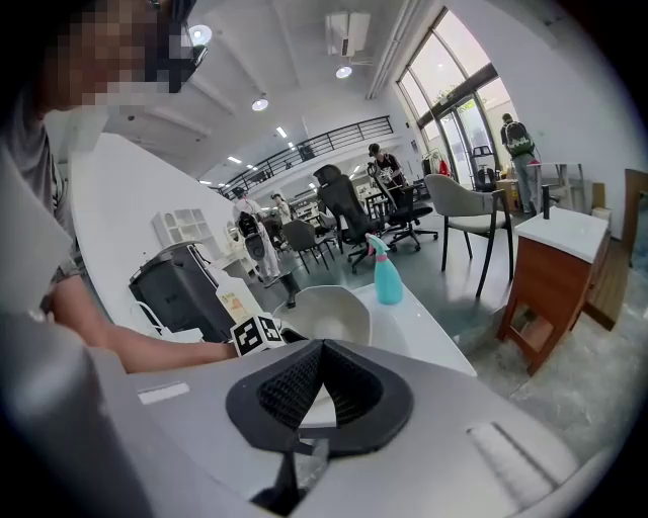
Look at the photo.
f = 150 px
[request] I'd like the distance from the camera to point column 239, row 165. Report lengths in feet. No need to be exact. Don't use digits.
[reply] Nineteen feet.
[request] How far from the camera would you say point column 391, row 170 is, in feet? No need to be exact. Don't use digits.
[reply] Seven feet.
[request] distance camera point column 324, row 217
Report lengths in feet. No need to be exact. Don't use digits.
[reply] Eight feet.
[request] Which one is deeper in the image, point column 397, row 140 or point column 238, row 249?
[reply] Point column 397, row 140.
[request] Estimate the distance that separates point column 324, row 217 and point column 331, row 174. Report lengths in feet. No need to be exact. Don't use digits.
[reply] Four feet.
[request] For this photo, is point column 385, row 309 or point column 331, row 174 closer to the camera?
[reply] Point column 385, row 309.
